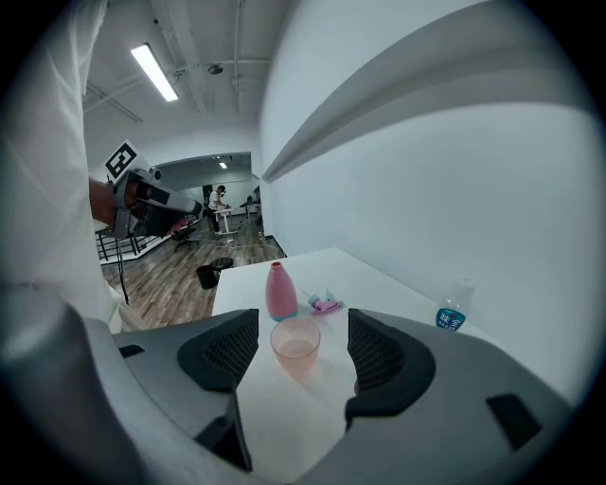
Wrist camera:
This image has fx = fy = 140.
The cup at (295, 344) has a depth from the camera of 0.23 m.
From where the picture was taken, the surface at (202, 230) is about 4.48 m away.
distance from the surface at (285, 208) to the surface at (267, 257) is roughly 1.01 m
Taking the surface at (285, 208) as the reference, the surface at (230, 217) is farther away by 2.74 m.
Relative to the surface at (226, 263), the surface at (267, 257) is further back by 0.69 m.
The range from the camera to the surface at (348, 217) is 0.73 m.
The z-distance from the camera to the surface at (304, 193) is 1.26 m.
